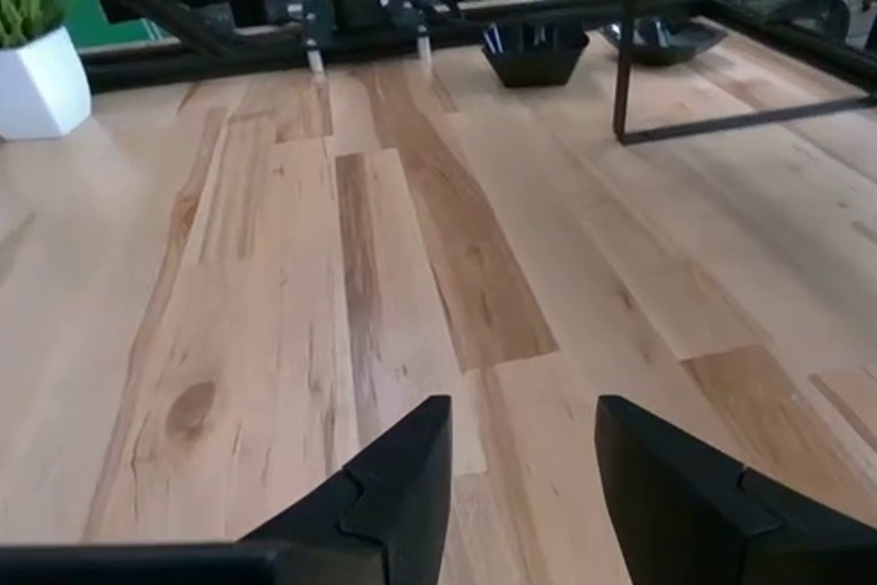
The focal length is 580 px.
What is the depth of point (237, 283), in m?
0.30
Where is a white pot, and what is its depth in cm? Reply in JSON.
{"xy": [20, 85], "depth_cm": 42.5}
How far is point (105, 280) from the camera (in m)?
0.31
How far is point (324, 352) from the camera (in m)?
0.26
